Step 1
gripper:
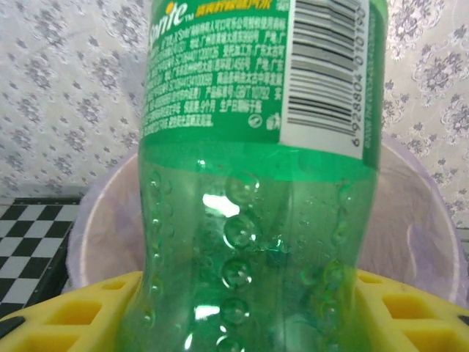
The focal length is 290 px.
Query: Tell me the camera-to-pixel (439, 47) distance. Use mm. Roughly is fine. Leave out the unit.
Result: 341
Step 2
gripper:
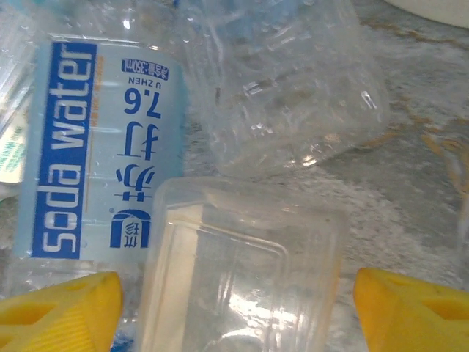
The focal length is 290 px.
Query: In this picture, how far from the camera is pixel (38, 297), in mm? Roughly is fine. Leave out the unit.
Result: 72
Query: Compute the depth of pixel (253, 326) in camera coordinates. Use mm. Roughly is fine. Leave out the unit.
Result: 127
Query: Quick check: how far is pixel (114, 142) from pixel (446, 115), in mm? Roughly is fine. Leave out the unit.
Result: 128
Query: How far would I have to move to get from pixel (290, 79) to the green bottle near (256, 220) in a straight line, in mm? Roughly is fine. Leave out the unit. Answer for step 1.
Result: 31
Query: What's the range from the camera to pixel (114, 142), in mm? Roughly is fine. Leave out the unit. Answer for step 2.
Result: 100
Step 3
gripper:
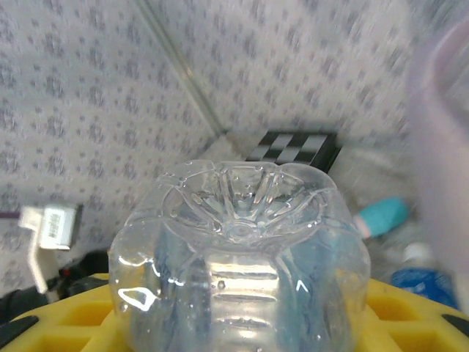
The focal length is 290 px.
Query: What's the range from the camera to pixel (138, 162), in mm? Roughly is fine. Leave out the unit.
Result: 779
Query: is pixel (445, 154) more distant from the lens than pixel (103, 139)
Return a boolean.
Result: false
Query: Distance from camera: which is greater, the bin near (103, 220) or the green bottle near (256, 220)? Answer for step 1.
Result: bin
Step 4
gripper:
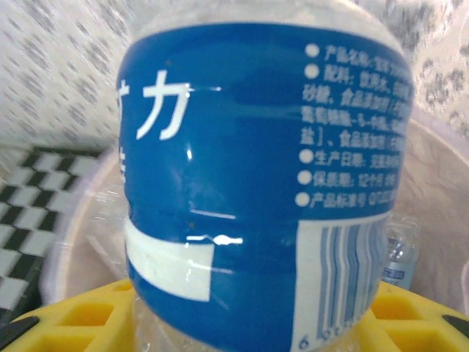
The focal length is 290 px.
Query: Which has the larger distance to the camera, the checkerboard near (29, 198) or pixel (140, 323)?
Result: checkerboard near (29, 198)
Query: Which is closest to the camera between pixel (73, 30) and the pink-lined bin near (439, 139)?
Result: pink-lined bin near (439, 139)
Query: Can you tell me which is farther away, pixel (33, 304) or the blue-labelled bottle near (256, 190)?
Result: pixel (33, 304)
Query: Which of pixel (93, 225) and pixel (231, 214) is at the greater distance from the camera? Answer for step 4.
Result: pixel (93, 225)
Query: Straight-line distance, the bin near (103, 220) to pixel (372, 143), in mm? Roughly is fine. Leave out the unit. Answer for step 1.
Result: 212
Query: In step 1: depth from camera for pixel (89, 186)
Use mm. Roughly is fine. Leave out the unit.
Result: 622
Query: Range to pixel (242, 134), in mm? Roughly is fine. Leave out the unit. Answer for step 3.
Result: 840
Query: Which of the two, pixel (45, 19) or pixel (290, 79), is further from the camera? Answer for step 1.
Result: pixel (45, 19)
